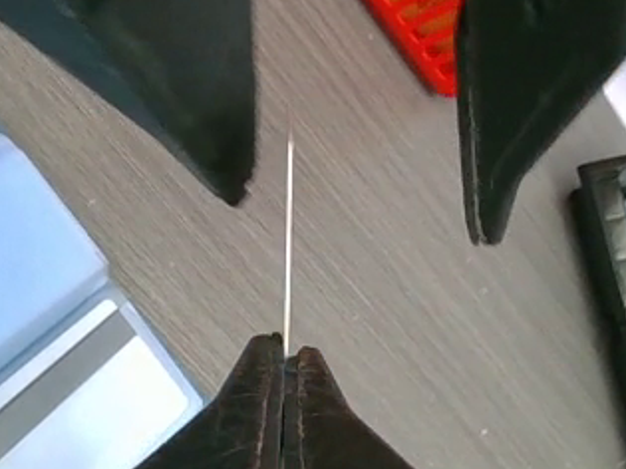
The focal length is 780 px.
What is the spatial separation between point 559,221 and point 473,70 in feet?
1.645

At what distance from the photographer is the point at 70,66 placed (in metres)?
0.137

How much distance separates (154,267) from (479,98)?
0.768 feet

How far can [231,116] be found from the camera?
0.540 ft

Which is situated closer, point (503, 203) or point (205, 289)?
point (503, 203)

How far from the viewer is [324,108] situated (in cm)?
44.0

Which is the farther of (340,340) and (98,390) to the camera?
(340,340)

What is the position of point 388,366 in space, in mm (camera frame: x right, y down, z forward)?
(40, 70, 407)

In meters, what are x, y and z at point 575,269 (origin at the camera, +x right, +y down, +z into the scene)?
(0.194, 0.026, 0.579)

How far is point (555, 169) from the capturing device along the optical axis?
60.9cm

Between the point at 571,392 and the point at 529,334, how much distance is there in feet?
0.178

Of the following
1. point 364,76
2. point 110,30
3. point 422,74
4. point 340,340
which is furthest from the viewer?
point 422,74

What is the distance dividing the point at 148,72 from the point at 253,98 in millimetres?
41

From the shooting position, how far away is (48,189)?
0.289 m

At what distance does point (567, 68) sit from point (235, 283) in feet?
0.871

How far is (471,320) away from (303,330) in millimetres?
140

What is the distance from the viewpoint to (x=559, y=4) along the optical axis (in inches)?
3.66

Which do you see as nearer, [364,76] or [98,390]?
[98,390]

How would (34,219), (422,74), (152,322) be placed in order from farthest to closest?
1. (422,74)
2. (152,322)
3. (34,219)

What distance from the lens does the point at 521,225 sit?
0.547 m

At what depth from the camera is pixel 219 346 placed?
0.337 metres

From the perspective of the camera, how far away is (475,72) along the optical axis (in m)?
0.110

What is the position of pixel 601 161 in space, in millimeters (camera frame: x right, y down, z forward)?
(212, -53, 580)
